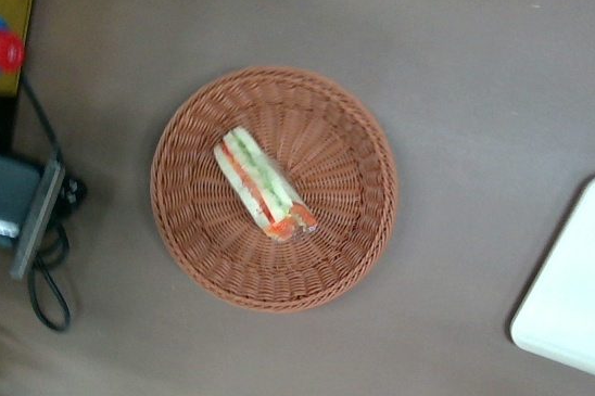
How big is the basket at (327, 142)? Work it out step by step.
Real size ≈ 29.2 cm
Edges: (151, 189), (396, 189)
Size in the image = 396 - 151 = 245 px
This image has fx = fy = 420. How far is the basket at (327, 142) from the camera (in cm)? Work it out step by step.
Distance = focal length × real size / size in the image = 420 × 29.2 / 245 = 50.1 cm
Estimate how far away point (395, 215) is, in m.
0.559
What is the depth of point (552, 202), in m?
0.553
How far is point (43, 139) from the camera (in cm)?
53.8
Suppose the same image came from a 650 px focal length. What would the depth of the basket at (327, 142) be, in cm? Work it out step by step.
Distance = focal length × real size / size in the image = 650 × 29.2 / 245 = 77.5 cm
